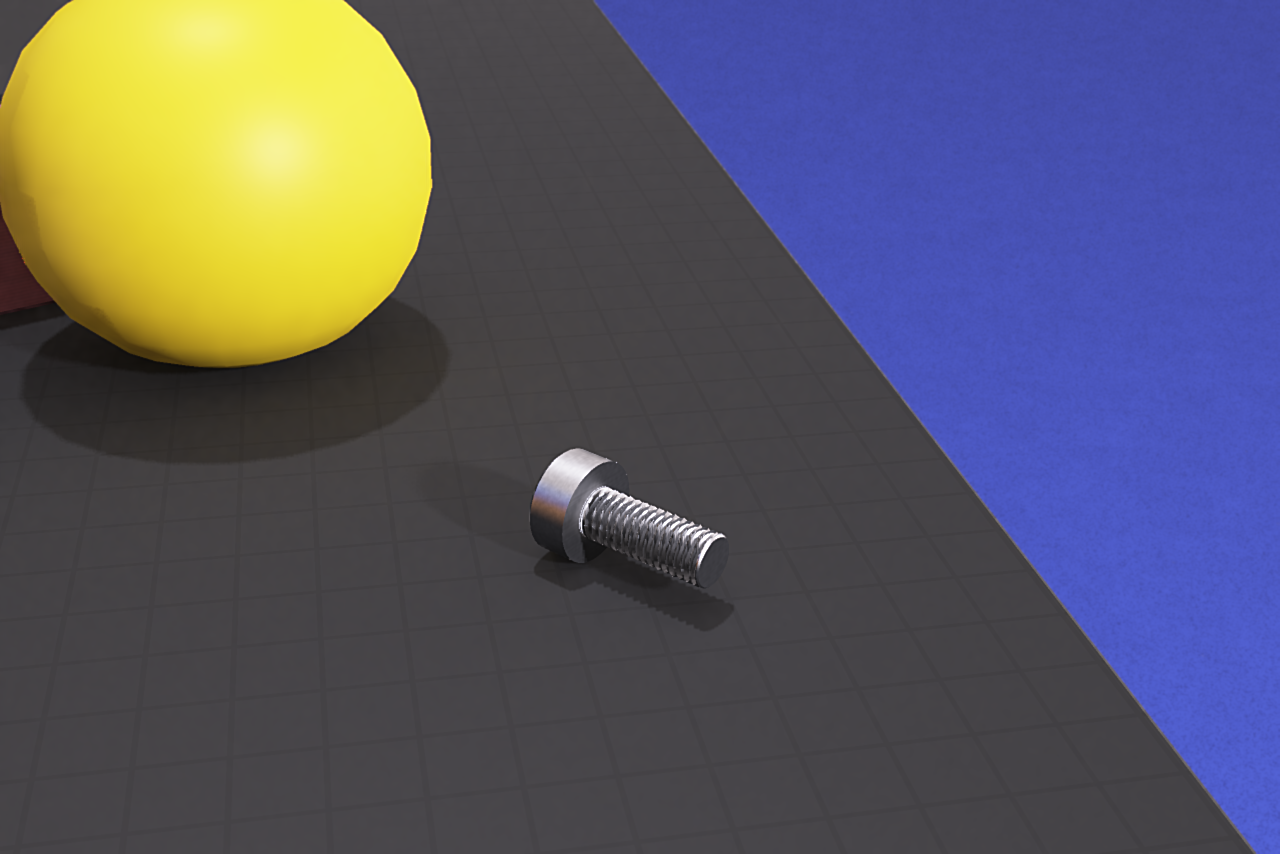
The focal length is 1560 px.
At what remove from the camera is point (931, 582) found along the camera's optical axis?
220 mm

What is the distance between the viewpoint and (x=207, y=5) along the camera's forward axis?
241 millimetres

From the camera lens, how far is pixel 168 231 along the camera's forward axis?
0.774 ft

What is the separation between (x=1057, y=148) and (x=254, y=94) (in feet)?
10.93

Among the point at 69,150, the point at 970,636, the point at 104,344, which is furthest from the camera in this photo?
the point at 104,344

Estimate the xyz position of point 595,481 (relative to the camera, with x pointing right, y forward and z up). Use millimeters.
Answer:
(-6, 217, -8)

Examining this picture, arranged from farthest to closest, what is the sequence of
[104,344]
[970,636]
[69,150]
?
[104,344], [69,150], [970,636]

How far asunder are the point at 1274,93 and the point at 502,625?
402.2cm

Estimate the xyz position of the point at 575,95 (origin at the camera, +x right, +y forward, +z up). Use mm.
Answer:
(-18, 430, 92)

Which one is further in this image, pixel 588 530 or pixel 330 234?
pixel 330 234

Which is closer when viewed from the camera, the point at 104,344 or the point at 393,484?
the point at 393,484

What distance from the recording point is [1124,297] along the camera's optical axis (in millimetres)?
2650

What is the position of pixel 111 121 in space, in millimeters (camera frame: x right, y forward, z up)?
(-79, 233, 46)

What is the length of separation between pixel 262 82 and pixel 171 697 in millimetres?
97

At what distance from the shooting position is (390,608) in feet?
0.69

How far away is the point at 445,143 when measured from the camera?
39.0 centimetres

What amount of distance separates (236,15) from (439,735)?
0.12 meters

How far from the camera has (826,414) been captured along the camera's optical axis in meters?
0.27

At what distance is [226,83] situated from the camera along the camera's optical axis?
0.771 ft

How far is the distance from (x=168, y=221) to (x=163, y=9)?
3.4 cm

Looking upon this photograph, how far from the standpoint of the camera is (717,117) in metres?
3.51

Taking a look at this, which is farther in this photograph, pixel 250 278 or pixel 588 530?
pixel 250 278

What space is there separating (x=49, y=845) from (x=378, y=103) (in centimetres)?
12.9
